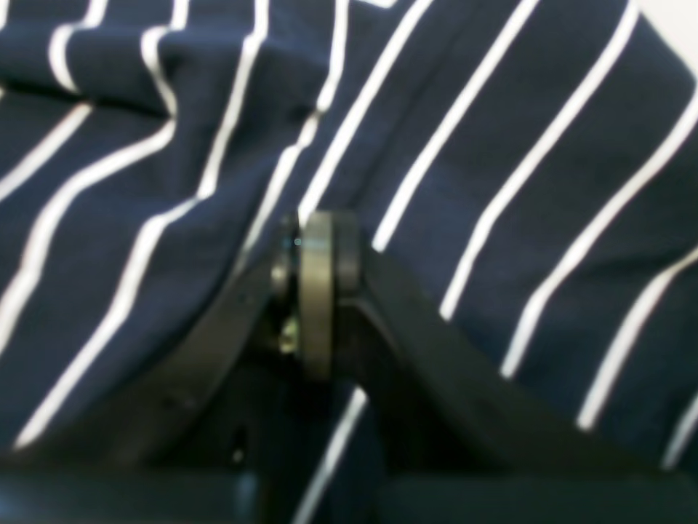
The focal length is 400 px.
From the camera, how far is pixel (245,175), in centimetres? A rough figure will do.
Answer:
13 cm
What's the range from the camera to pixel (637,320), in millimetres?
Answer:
134 mm
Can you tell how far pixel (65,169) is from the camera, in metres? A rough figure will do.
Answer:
0.12 m
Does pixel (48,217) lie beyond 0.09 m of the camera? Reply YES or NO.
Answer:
YES
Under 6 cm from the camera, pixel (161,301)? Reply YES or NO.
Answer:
NO
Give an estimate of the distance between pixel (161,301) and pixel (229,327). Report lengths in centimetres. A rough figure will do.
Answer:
5 cm
